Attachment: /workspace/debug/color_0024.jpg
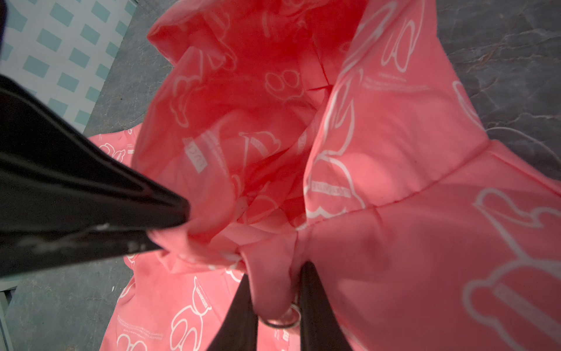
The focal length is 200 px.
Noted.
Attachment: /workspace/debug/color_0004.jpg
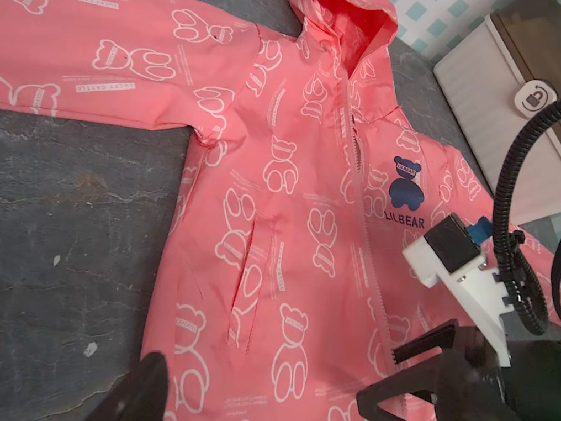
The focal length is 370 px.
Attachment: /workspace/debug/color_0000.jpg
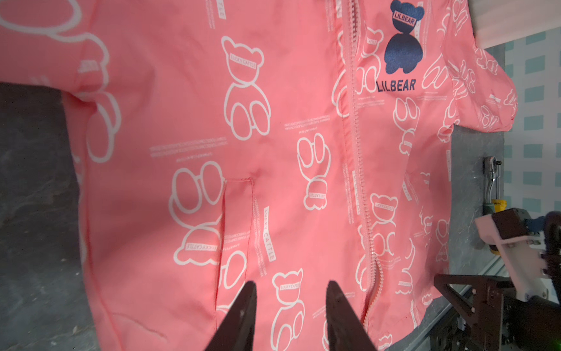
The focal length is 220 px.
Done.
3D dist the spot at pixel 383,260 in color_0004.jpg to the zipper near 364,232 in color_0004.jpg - 4 centimeters
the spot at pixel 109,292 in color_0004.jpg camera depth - 27 centimeters
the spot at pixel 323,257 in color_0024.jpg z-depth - 10 centimeters
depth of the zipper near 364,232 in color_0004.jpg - 41 centimeters
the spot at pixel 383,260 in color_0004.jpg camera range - 42 centimeters
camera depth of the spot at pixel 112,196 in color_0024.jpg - 7 centimeters
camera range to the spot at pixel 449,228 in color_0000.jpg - 32 centimeters
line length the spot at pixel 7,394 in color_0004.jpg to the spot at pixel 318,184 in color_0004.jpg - 29 centimeters
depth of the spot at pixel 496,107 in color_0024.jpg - 13 centimeters
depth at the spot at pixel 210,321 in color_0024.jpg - 18 centimeters
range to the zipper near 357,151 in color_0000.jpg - 20 centimeters
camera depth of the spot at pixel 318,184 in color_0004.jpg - 40 centimeters
